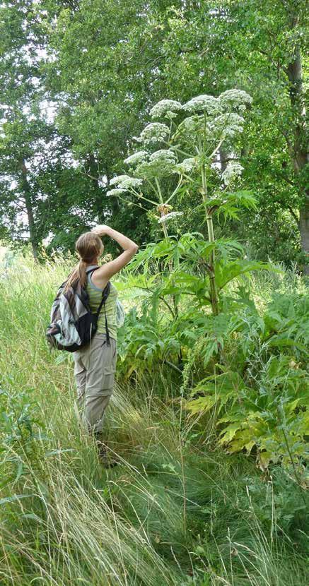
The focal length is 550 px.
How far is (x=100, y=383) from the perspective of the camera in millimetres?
4129

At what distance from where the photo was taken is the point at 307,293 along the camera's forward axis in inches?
224

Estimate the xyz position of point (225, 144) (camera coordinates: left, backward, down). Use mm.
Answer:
(-1603, -12414, -3340)

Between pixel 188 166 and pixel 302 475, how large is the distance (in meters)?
2.73

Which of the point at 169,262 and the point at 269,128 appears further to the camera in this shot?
the point at 269,128

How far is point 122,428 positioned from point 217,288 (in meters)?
1.35

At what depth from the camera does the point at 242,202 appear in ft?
14.3

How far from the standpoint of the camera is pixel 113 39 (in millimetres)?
19016

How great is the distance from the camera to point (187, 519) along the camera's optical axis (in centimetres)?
315

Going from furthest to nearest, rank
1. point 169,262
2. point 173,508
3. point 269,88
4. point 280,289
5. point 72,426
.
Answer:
point 269,88 > point 280,289 > point 169,262 > point 72,426 > point 173,508

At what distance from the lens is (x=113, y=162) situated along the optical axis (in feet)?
70.9

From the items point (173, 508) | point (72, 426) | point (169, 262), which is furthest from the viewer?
point (169, 262)

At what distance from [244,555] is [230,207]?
100 inches

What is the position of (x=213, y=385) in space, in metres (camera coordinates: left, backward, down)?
(-0.44, -4.11, 0.69)

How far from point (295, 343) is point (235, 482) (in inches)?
45.5

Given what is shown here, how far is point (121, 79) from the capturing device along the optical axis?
51.4 feet

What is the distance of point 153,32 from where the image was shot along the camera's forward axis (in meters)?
14.4

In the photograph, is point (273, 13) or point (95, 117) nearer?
point (273, 13)

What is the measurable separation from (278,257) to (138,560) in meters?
12.5

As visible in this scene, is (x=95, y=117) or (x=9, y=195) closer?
(x=95, y=117)

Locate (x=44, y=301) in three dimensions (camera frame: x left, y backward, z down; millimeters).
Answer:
(1447, -7258, 116)

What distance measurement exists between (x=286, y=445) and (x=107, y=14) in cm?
1882

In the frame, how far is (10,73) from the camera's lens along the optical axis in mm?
27438
